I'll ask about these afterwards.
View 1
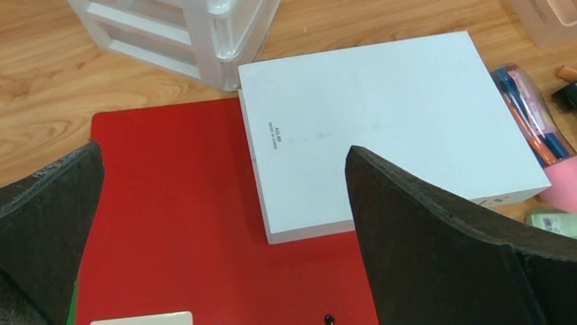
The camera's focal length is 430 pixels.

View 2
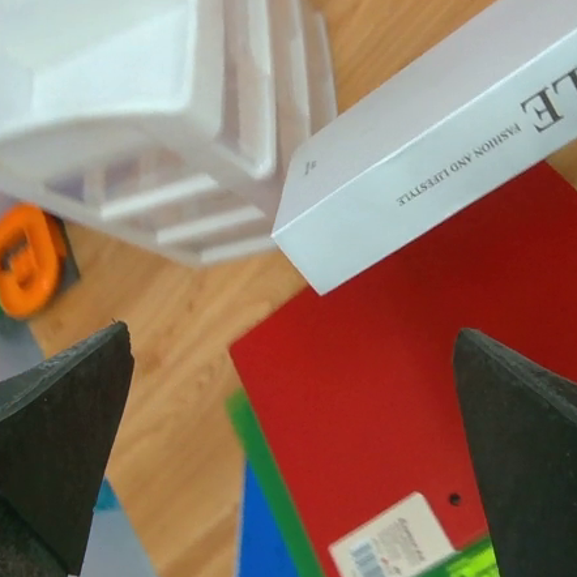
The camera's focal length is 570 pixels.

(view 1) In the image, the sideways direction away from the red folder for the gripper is right.
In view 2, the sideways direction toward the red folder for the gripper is right.
